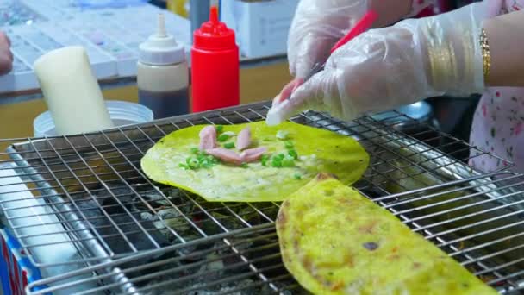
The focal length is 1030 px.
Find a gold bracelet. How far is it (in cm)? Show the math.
Location: (485, 53)
Edge pixels: (483, 28), (487, 78)
Apparent span = √((487 − 483)² + (78 − 28)²) = 50 px
Real span ≈ 5.0 cm
Depth = focal length × real span ÷ apparent span = 1030 × 5.0 ÷ 50 = 103.0 cm
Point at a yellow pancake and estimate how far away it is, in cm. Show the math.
Location: (257, 173)
Edge pixels: (143, 170), (367, 156)
Apparent span = √((367 − 143)² + (170 − 156)²) = 224 px
Real span ≈ 23.8 cm
Depth = focal length × real span ÷ apparent span = 1030 × 23.8 ÷ 224 = 109.4 cm
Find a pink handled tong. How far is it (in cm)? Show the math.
Location: (346, 39)
Edge pixels: (287, 97), (375, 12)
Apparent span = √((375 − 287)² + (97 − 12)²) = 122 px
Real span ≈ 13.8 cm
Depth = focal length × real span ÷ apparent span = 1030 × 13.8 ÷ 122 = 116.5 cm
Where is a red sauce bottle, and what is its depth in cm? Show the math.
Location: (215, 66)
Edge pixels: (214, 109), (215, 7)
Apparent span = √((215 − 214)² + (109 − 7)²) = 102 px
Real span ≈ 12.3 cm
Depth = focal length × real span ÷ apparent span = 1030 × 12.3 ÷ 102 = 124.2 cm
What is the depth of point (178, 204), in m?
1.04
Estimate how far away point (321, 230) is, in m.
0.93
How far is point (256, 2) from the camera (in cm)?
162.9
